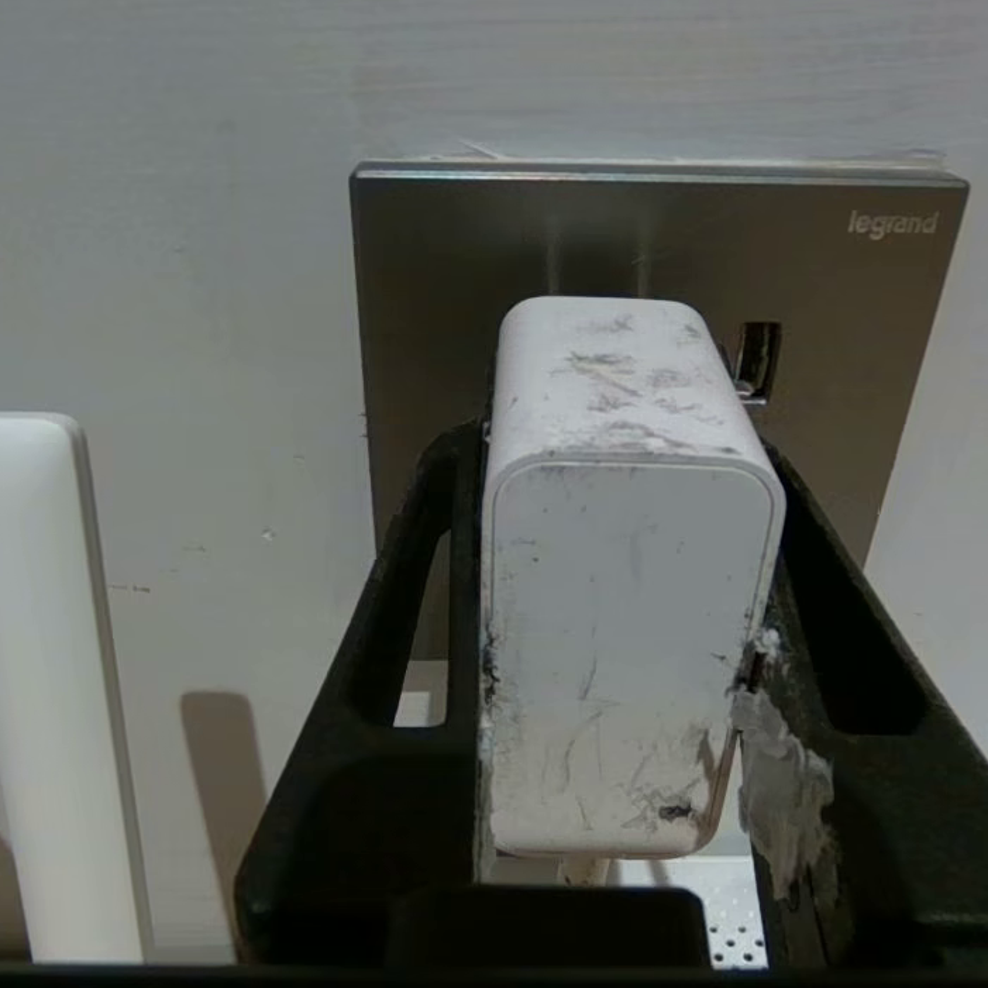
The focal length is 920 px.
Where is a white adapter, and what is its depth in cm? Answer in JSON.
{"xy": [625, 595], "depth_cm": 9.5}
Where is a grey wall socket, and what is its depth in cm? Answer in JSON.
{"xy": [658, 241], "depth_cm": 13.4}
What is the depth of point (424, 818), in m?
0.072
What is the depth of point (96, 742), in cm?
10.9
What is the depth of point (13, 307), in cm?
14.5
